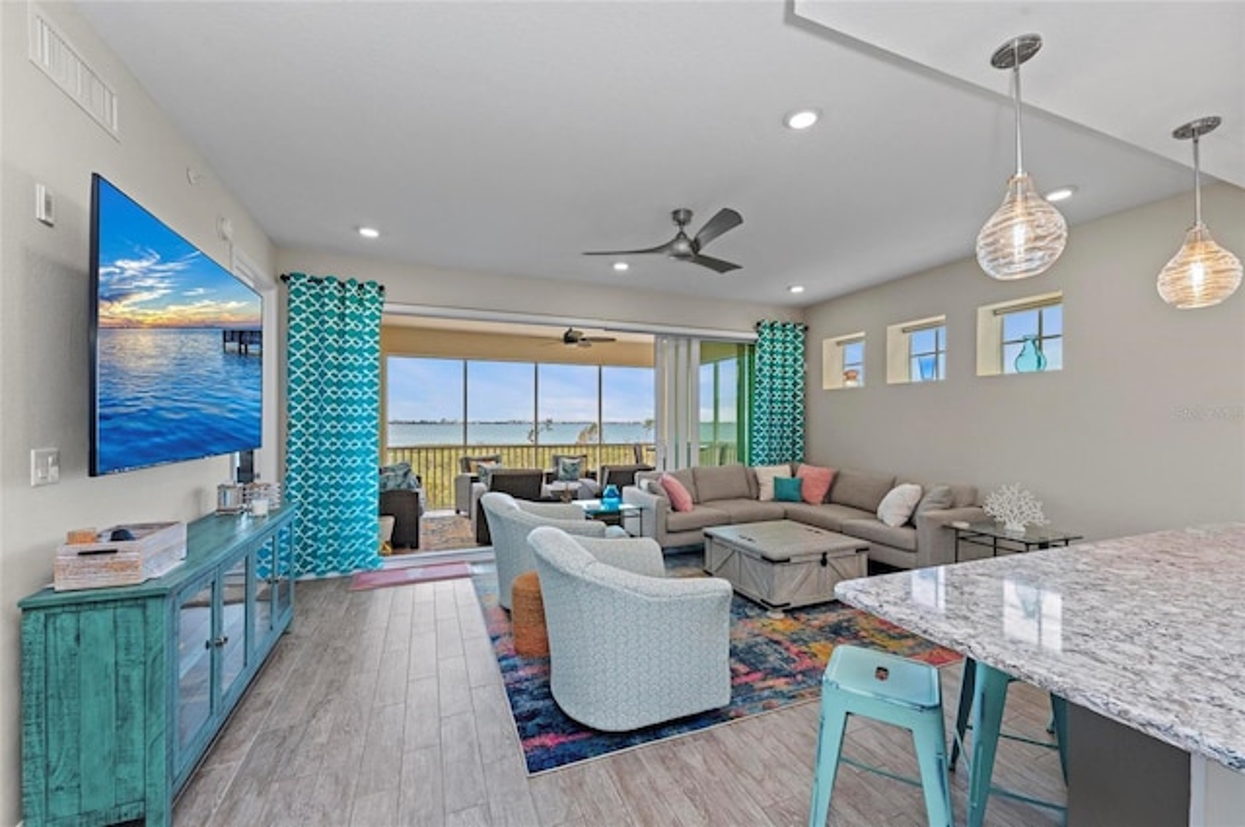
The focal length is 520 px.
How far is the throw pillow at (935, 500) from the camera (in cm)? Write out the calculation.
Endpoints: (917, 507), (954, 502)
Real size ≈ 31.8 cm
Size in the image = sqrt((954 - 917)^2 + (507 - 502)^2) = 37 px
Depth = focal length * real size / size in the image = 520 * 31.8 / 37 = 446.9 cm
